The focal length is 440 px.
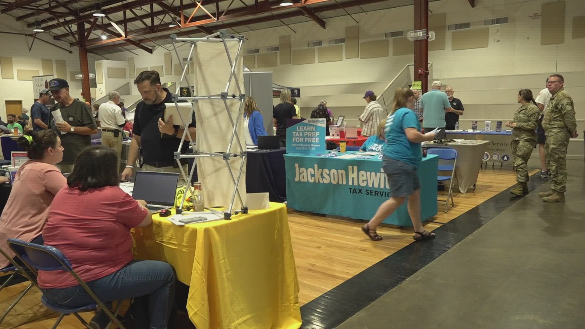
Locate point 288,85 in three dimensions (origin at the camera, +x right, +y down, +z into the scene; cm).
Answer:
(-15, -267, 1491)

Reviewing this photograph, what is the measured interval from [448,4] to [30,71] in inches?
634

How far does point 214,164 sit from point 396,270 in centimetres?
168

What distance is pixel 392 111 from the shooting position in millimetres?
3711

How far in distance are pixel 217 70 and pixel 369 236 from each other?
2.35 metres

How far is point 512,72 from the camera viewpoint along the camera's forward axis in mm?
10422

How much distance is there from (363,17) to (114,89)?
11.0 m

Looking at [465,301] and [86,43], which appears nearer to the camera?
[465,301]

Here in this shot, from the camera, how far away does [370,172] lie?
424 centimetres

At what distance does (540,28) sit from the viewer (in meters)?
10.0

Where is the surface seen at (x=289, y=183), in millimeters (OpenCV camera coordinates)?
(-33, 218, 4996)

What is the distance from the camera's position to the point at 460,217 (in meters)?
4.65

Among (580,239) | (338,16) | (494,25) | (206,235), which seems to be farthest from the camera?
(338,16)

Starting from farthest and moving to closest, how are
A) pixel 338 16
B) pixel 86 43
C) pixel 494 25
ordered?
1. pixel 86 43
2. pixel 338 16
3. pixel 494 25

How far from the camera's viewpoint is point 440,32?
1152 cm

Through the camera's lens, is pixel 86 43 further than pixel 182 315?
Yes

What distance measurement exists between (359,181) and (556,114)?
2472mm

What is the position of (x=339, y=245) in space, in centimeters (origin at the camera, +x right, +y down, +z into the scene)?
(41, 70, 382)

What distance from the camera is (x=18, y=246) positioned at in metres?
1.98

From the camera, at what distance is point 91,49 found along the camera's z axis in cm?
1972

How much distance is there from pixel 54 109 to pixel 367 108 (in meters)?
4.11

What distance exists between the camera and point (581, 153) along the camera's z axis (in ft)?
30.6
